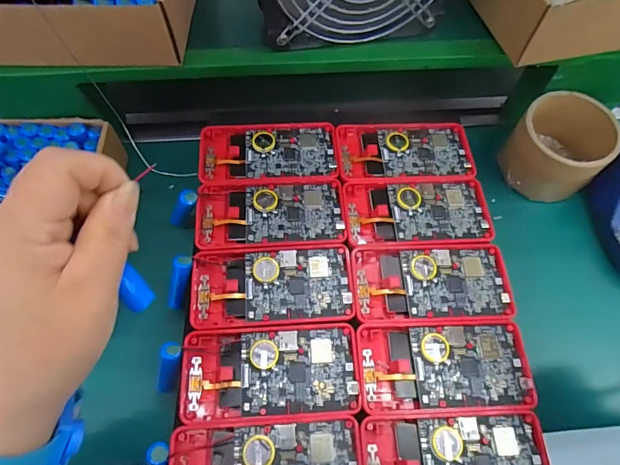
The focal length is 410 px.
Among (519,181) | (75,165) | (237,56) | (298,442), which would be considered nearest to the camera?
(75,165)

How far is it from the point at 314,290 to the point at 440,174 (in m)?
0.159

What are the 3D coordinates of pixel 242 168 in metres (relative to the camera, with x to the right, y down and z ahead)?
(-0.060, -0.058, 0.372)

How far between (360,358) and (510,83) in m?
0.350

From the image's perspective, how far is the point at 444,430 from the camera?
27.7 centimetres

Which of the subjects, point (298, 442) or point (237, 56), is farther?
point (237, 56)

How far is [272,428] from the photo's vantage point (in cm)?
27.5

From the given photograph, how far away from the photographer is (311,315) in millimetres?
312

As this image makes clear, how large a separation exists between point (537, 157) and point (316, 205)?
0.205 metres

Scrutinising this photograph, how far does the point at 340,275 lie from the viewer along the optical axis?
32.5 cm

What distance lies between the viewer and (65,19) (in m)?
0.279

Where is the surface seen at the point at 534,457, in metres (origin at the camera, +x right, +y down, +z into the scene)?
(0.150, 0.150, 0.276)

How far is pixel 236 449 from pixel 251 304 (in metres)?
0.097

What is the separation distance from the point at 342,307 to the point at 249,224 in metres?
0.102

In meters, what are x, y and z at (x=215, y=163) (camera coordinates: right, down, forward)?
(-0.085, -0.062, 0.373)

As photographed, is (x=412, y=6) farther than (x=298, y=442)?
Yes

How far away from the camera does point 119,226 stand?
0.189m

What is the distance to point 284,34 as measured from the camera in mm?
328

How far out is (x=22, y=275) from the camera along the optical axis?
160mm

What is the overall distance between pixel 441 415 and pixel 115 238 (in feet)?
0.774

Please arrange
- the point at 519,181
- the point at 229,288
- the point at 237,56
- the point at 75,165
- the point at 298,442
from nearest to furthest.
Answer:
the point at 75,165
the point at 298,442
the point at 229,288
the point at 237,56
the point at 519,181

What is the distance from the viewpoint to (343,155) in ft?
1.226

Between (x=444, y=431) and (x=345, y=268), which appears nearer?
(x=444, y=431)
